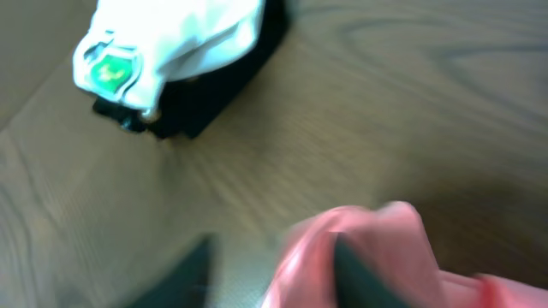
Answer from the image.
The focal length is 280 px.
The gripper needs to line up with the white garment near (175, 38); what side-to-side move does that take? 11 cm to the left.
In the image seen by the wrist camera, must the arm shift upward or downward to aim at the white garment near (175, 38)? Up.
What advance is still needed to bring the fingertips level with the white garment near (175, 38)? 26 cm.
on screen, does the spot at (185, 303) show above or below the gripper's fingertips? Below.
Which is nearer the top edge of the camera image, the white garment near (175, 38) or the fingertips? The white garment near (175, 38).
